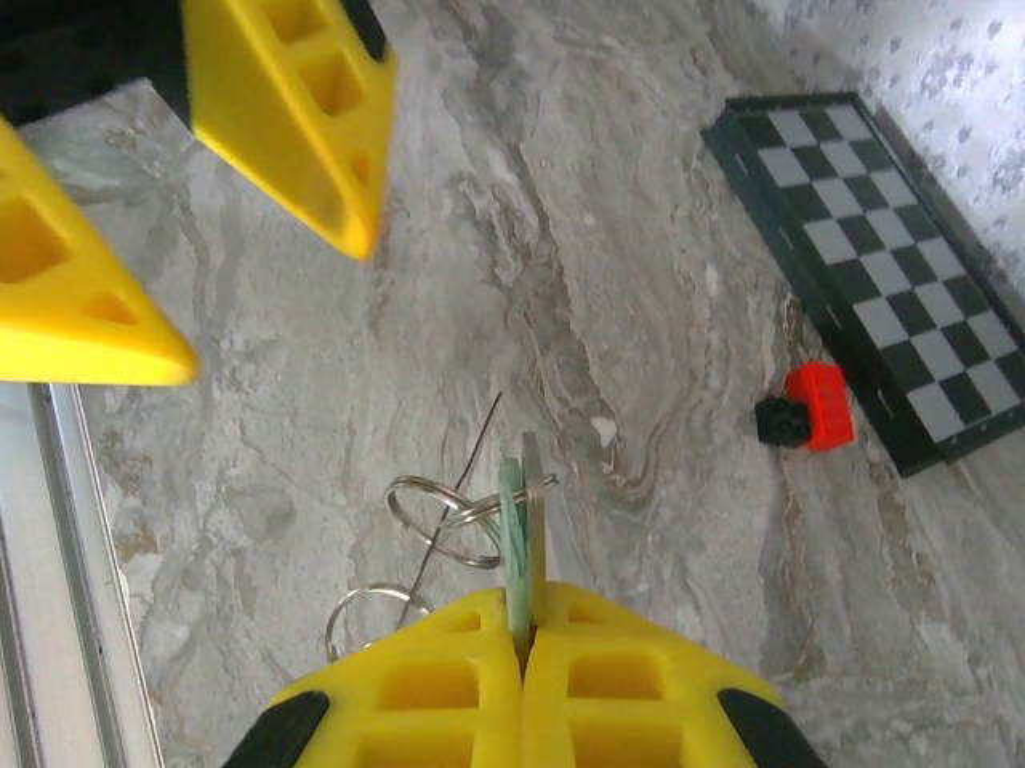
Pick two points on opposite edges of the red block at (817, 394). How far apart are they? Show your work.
Real span ≈ 6.4 cm
Edges: (806, 363), (836, 445)
Span in the image = sqrt((836 - 806)^2 + (445 - 363)^2) = 87 px
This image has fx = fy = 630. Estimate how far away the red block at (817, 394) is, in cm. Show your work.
Depth = focal length * real span / span in the image = 630 * 6.4 / 87 = 46.3 cm
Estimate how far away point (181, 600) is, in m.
0.311
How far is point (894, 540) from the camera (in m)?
0.464
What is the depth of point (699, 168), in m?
0.568
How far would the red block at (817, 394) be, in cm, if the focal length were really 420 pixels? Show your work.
Depth = focal length * real span / span in the image = 420 * 6.4 / 87 = 30.9 cm
